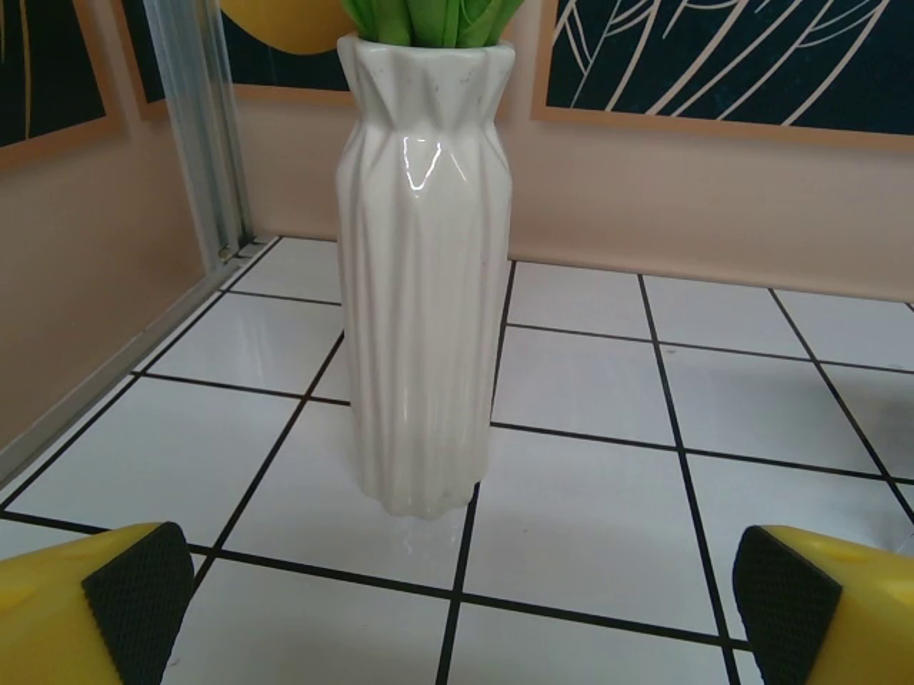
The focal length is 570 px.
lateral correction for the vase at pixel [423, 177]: left
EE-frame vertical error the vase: up 1.7 inches
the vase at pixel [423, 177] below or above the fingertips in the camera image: above
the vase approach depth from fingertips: 3.9 inches
